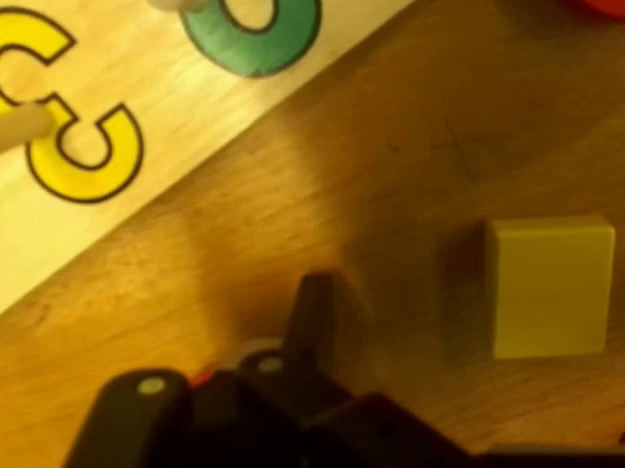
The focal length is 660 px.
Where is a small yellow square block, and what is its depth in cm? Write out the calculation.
Pixel: (549, 253)
Opposite edges: (549, 218), (555, 355)
Size in the image = sqrt((555 - 549)**2 + (355 - 218)**2) = 137 px
Real size ~ 3.3 cm
Depth = focal length * real size / size in the image = 660 * 3.3 / 137 = 15.9 cm
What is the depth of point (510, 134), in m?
0.15
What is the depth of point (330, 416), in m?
0.09
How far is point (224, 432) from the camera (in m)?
0.11
